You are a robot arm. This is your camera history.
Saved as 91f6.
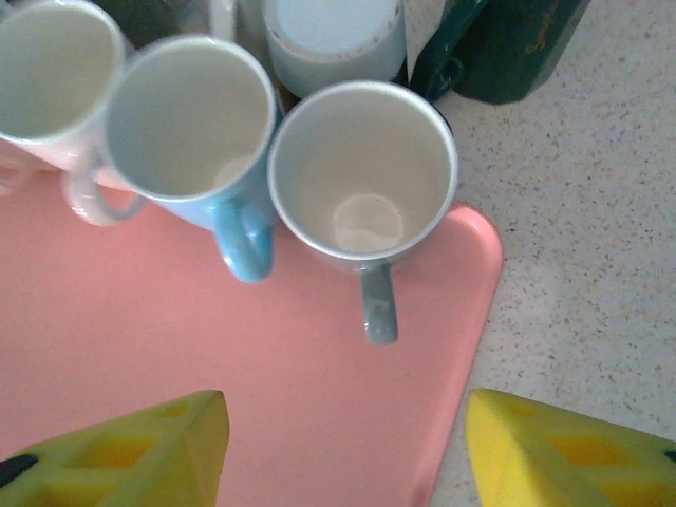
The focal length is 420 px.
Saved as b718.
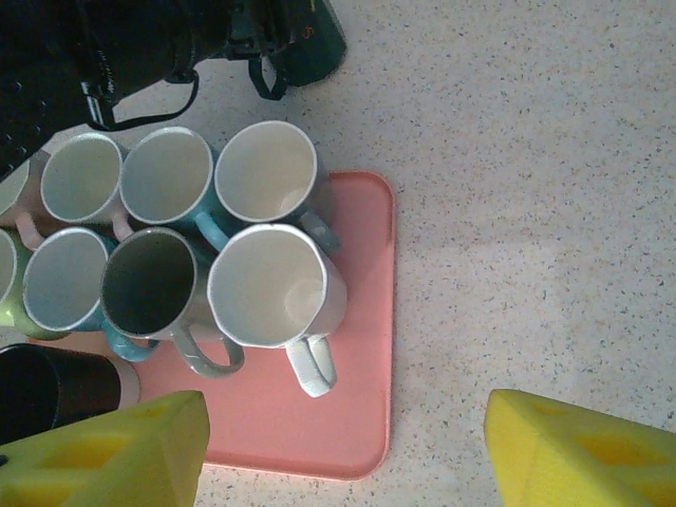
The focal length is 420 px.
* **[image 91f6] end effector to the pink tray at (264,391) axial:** 12.7 centimeters
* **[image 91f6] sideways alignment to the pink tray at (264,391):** 4.9 centimeters left
